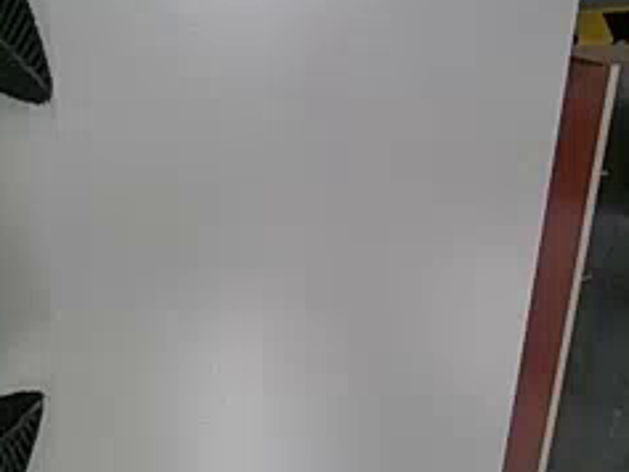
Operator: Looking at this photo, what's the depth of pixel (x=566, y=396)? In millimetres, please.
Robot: 3021 mm
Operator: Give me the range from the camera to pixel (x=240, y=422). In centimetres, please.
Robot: 26.4 cm
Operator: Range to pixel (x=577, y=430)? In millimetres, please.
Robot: 3277 mm
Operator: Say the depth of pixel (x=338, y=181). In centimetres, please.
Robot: 27.9 cm
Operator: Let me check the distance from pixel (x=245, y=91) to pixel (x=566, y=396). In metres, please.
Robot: 3.209 m
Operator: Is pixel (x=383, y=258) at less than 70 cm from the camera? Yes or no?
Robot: yes
